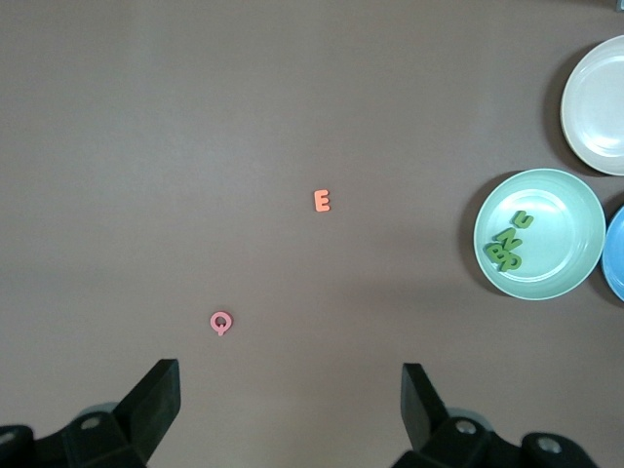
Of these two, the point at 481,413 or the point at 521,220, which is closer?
the point at 521,220

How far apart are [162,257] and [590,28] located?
0.729 meters

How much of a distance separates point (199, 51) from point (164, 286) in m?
0.360

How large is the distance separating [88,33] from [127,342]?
1.553 ft

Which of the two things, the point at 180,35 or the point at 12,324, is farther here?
the point at 12,324

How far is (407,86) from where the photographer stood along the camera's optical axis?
1.839 ft

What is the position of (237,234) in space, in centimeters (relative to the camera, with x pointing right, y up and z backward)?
(-12.0, 0.6, -58.5)

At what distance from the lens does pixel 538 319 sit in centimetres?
60.2

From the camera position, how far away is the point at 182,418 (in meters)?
0.620

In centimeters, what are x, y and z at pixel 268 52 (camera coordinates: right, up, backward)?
(-6.9, 27.4, -55.4)

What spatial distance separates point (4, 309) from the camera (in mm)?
598

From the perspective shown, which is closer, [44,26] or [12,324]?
[44,26]

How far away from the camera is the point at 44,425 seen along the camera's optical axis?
0.620m

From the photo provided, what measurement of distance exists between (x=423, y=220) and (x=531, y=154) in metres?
0.192

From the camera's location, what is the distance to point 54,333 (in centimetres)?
60.3

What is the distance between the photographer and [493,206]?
57.0 centimetres

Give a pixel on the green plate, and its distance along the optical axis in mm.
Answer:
(565, 210), 575 mm

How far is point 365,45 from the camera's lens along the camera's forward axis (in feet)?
1.817
